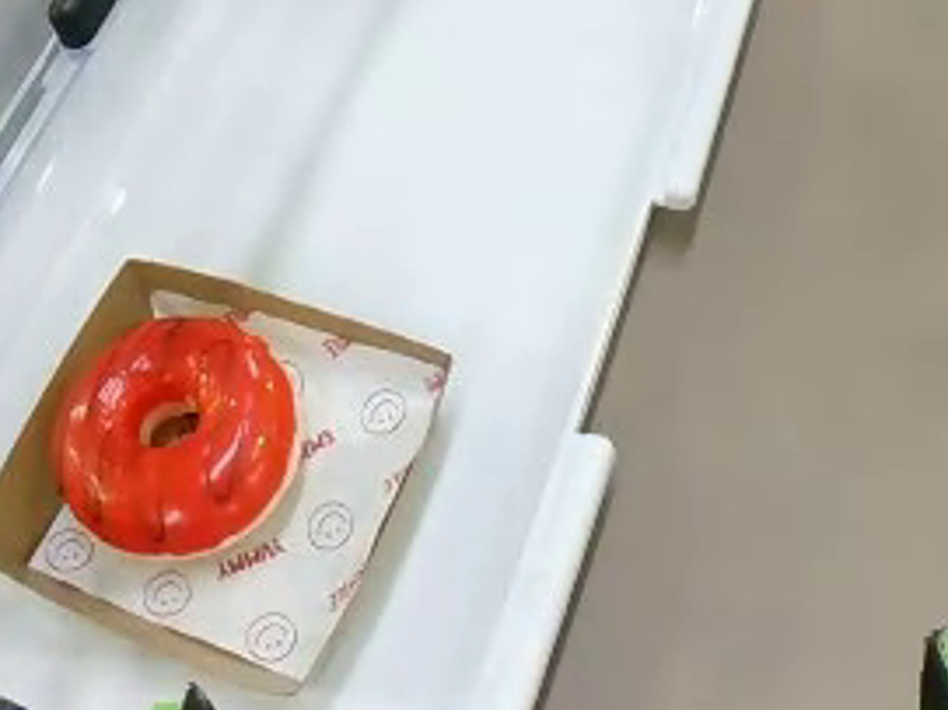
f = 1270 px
Is the red donut too wide for fingers limited to a 5.4 centimeters opening? -> Yes.
Compared with the red donut, is the white tray seen at (404, 96) on the right or the left in the picture? -> Right.
Does the white tray seen at (404, 96) need to move down or up in the image so that it reaches the red donut? -> Down.
